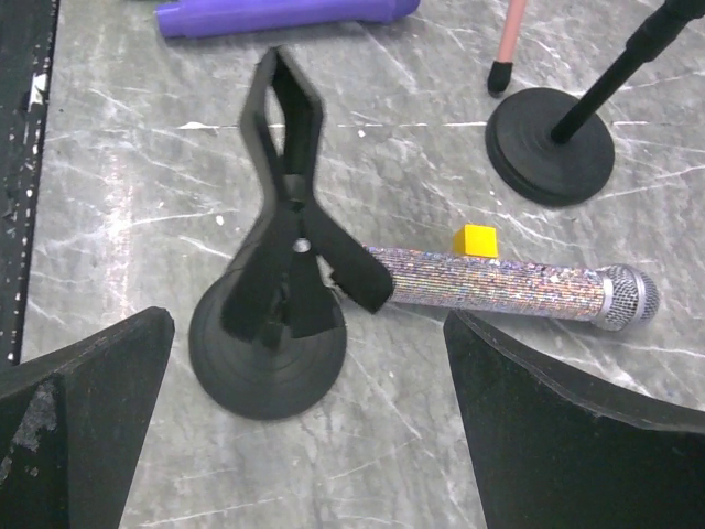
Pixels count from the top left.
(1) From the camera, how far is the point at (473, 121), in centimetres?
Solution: 43.7 cm.
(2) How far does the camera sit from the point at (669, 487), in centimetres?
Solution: 5.7 cm.
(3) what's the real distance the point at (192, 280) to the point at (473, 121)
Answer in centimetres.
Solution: 28.2 cm.
